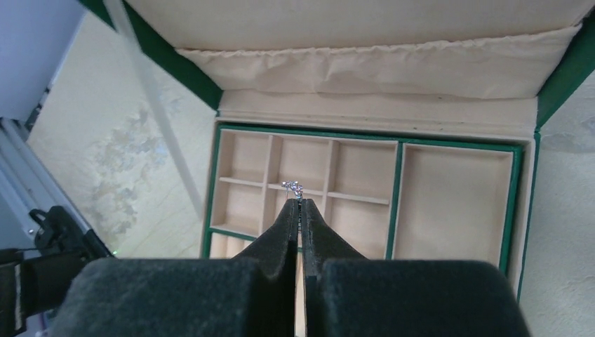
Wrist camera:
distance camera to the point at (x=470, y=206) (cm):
20
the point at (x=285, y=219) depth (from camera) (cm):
11
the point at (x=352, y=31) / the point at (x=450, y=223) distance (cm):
14
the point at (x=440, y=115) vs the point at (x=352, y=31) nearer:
point at (x=352, y=31)
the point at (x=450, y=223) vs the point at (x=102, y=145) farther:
point at (x=102, y=145)
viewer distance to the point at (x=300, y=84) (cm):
21
